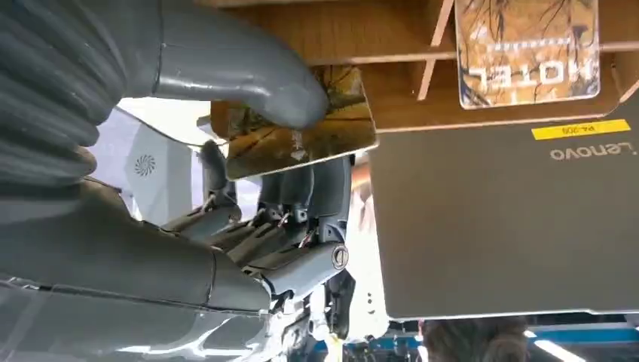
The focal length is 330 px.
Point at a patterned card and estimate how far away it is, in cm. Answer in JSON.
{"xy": [527, 39], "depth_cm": 12.8}
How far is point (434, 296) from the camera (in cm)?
22.6
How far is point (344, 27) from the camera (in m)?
0.132
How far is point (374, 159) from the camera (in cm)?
29.7
